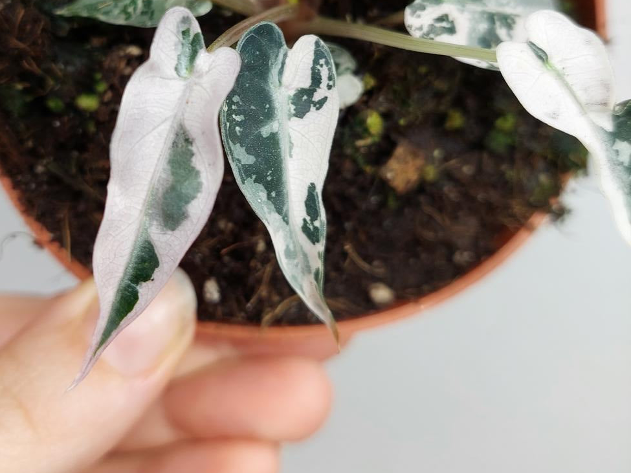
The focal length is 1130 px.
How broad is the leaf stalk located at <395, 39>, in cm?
Around 0.3 centimetres.
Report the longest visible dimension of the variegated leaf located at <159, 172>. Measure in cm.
Around 4.8 centimetres.
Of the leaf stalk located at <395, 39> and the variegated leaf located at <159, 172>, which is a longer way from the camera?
The leaf stalk.
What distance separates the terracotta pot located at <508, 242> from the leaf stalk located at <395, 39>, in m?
Around 0.053 metres.
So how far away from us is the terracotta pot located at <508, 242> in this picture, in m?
Around 0.204 metres.
